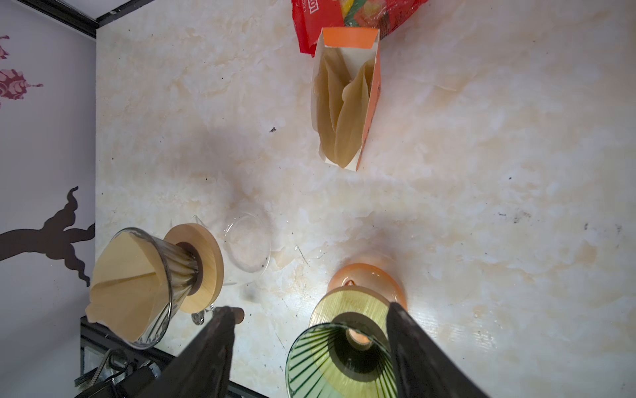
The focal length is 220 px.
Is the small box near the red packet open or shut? Open
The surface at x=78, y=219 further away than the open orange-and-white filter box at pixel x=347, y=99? yep
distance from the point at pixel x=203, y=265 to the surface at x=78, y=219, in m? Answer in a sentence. The distance is about 0.599 m.
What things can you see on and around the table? I can see a red packet, a box of paper filters, a clear ribbed dripper holding a paper filter, a green-tinted ribbed dripper, and a small clear round item.
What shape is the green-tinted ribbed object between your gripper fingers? A cone, like a funnel
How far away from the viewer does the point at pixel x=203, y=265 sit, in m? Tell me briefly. Looks like 0.259 m.
